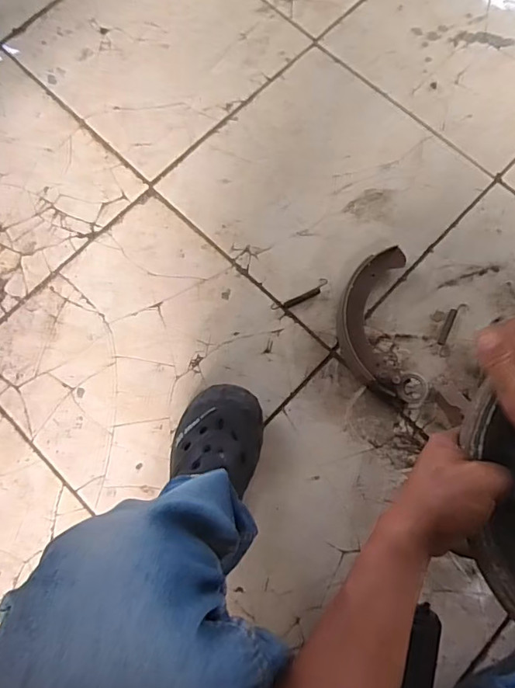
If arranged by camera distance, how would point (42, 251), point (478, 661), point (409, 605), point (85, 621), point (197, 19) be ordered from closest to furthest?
point (85, 621) → point (409, 605) → point (478, 661) → point (42, 251) → point (197, 19)

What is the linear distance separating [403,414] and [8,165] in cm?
75.8

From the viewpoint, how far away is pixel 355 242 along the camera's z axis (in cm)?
77.8

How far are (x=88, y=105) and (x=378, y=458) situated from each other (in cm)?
75.1

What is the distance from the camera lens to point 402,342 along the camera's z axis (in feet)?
2.440

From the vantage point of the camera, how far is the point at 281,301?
756 mm

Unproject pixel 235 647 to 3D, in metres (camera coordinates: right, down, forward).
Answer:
(-0.012, 0.170, 0.277)

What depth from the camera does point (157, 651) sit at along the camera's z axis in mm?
227

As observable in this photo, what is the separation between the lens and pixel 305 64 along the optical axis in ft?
2.827

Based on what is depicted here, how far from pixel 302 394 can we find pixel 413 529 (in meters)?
0.371

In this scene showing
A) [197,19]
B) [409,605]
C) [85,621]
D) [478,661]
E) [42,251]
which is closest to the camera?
[85,621]

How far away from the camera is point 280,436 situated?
2.309 ft

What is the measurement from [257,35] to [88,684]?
967 millimetres

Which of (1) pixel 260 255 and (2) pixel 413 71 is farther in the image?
(2) pixel 413 71

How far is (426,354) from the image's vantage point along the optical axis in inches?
29.03

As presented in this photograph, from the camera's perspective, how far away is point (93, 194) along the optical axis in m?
0.812

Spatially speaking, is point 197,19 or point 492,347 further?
point 197,19

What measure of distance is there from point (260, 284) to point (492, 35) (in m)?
0.622

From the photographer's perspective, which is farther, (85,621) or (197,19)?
(197,19)

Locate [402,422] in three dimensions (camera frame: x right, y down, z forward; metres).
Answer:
(0.210, 0.112, 0.710)

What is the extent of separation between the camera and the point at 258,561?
2.179 ft

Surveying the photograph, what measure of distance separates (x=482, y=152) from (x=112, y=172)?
61.6 centimetres

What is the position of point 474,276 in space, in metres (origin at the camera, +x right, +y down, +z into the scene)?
(0.337, -0.106, 0.766)
